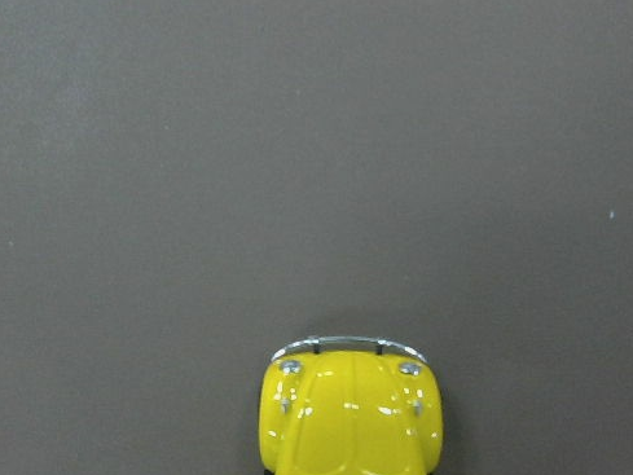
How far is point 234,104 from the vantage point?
19.5 centimetres

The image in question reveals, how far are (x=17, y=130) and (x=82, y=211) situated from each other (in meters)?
0.04

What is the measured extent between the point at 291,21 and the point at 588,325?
134mm

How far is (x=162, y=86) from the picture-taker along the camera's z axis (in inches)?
7.74

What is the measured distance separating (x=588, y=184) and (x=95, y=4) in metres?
0.17

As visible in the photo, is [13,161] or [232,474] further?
[13,161]

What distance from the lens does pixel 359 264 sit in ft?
0.60

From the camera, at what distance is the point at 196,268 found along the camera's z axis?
184 millimetres

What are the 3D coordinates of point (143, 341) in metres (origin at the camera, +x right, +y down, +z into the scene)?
(-0.052, 0.031, 0.179)

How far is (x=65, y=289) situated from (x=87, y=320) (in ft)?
0.04

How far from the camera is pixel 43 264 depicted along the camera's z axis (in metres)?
0.18

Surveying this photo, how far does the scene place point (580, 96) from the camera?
196mm

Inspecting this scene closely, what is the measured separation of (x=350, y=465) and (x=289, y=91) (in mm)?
118

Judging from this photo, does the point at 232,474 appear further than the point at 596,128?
No

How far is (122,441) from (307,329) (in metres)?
0.06

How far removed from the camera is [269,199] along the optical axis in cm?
18.8

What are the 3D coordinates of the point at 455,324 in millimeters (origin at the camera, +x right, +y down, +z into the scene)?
(41, 26, 180)

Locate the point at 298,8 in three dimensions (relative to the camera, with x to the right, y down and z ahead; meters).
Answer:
(-0.006, -0.076, 0.203)

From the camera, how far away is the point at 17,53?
19.9 cm

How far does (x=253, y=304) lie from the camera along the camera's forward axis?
18.1cm
